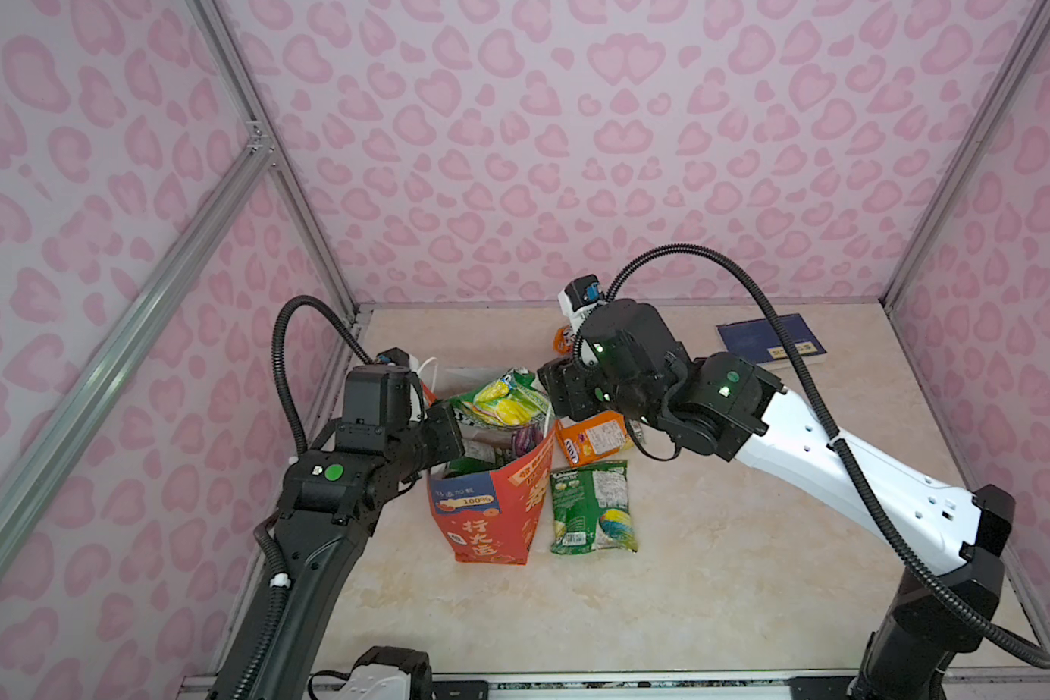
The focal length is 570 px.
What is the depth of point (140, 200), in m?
0.713
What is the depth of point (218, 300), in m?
0.858
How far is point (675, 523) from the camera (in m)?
0.919
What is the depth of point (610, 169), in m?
1.029
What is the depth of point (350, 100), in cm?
91.7
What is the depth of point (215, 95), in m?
0.847
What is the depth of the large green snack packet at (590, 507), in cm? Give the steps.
Opposite edges: (588, 464), (593, 550)
Real size ≈ 14.0 cm
Size in the image = √((593 − 588)² + (550 − 464)²) = 86 px
Distance = focal length × real size / size in the image = 570 × 14.0 / 86 = 92.8 cm
